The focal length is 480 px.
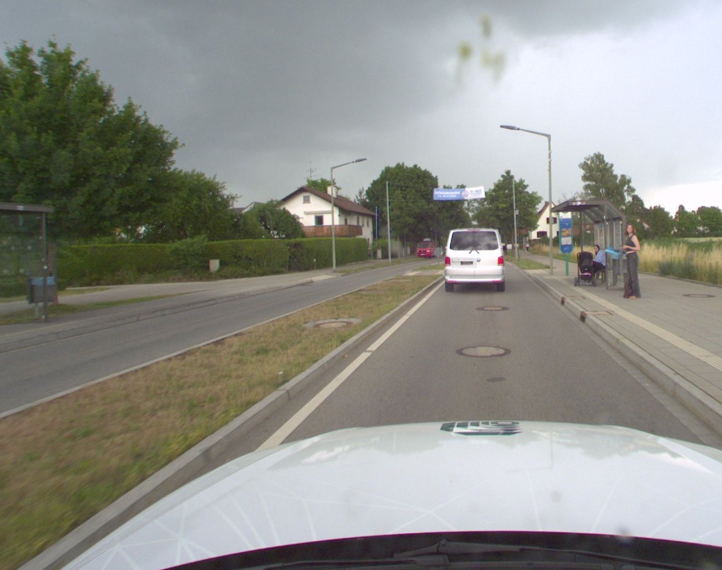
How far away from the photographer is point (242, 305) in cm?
1504

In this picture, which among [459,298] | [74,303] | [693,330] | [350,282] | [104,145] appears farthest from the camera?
[350,282]

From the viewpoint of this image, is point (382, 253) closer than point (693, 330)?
No

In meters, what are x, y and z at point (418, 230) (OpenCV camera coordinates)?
(6.17, -5.61, 49.61)

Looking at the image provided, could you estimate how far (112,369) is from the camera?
7.41 m

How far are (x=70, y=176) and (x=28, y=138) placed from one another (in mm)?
1132

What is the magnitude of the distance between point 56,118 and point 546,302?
13.0m

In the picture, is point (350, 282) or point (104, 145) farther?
point (350, 282)

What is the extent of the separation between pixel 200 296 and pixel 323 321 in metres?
9.27

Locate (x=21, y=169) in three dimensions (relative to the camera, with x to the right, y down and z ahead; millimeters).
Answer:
(-7518, -2725, 13035)

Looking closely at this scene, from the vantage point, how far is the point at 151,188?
49.0ft

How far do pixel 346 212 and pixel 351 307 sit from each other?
158 ft

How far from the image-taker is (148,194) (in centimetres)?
1499

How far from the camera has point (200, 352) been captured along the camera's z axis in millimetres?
7552

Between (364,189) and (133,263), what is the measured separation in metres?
47.0

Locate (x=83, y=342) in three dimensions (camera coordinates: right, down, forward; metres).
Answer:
(-4.77, 0.96, 10.23)

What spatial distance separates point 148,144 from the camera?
606 inches

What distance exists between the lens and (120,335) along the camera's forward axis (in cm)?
1087

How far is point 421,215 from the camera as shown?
49433mm

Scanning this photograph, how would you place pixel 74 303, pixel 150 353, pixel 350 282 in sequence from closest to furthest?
pixel 150 353 → pixel 74 303 → pixel 350 282

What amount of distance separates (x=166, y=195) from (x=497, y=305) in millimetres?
10040

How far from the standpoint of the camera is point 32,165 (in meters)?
13.1

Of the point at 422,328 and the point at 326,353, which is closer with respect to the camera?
the point at 326,353
